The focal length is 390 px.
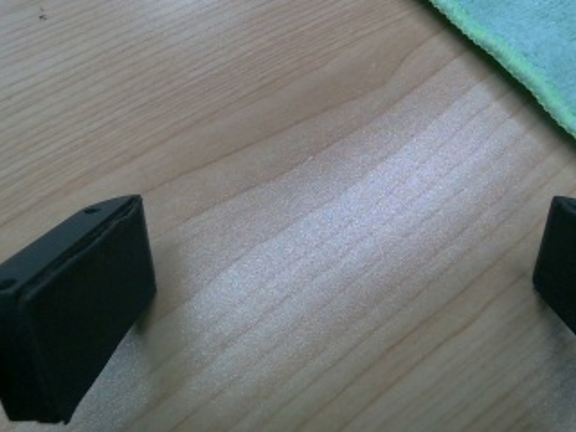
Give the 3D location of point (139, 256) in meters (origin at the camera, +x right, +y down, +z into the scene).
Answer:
(-0.030, 0.008, 0.081)

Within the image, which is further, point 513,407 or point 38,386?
point 513,407

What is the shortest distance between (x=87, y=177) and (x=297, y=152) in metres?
0.059

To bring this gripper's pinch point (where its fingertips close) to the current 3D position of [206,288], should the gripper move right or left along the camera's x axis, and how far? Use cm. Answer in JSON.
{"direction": "left", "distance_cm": 3.3}

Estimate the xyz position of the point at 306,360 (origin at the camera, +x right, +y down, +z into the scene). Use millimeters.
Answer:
(5, 33, 90)

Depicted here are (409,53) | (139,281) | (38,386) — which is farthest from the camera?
(409,53)

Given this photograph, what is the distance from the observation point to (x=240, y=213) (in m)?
0.105

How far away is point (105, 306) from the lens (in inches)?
2.82

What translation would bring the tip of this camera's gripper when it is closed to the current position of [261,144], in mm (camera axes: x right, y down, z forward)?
(-21, -16, 6)

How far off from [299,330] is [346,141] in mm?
54

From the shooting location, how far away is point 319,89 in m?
0.119

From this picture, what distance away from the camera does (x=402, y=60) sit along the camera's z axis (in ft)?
0.399

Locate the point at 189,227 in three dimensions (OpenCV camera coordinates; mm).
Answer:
(-25, 3, 104)

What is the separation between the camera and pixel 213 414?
8.7cm

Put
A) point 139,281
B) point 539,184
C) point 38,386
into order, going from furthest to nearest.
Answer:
point 539,184
point 139,281
point 38,386

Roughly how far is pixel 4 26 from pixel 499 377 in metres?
0.181

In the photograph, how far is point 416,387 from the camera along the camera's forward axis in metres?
0.086

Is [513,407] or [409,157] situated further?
[409,157]

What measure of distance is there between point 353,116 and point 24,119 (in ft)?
0.319

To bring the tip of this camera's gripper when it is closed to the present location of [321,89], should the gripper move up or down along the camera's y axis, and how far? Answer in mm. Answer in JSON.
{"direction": "up", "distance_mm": 34}

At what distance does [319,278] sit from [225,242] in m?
0.026

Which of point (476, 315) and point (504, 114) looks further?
point (504, 114)

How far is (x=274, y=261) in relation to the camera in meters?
0.099

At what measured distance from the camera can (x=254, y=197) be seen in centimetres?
10.7

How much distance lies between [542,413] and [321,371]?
5.0cm

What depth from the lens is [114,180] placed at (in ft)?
0.365

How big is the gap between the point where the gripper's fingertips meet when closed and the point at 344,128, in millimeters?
22
